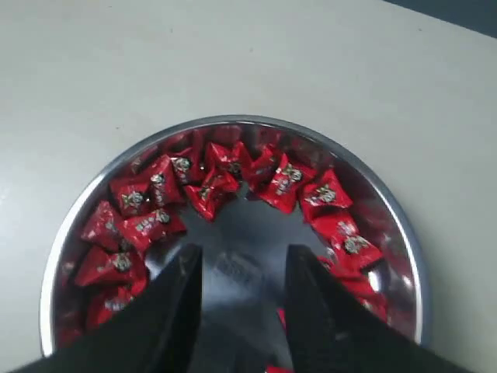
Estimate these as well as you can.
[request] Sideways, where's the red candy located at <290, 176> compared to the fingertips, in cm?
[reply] Right by 4 cm.
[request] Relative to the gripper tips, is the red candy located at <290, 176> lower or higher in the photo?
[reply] Higher.
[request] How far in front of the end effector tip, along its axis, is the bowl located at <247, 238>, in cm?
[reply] Roughly 15 cm.
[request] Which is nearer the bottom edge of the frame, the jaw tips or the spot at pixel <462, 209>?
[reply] The jaw tips.
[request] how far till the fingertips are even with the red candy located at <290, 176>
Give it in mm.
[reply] Roughly 169 mm.
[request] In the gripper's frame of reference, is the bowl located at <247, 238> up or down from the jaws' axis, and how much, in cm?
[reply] Down by 8 cm.
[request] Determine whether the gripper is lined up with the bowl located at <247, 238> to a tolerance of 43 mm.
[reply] No.
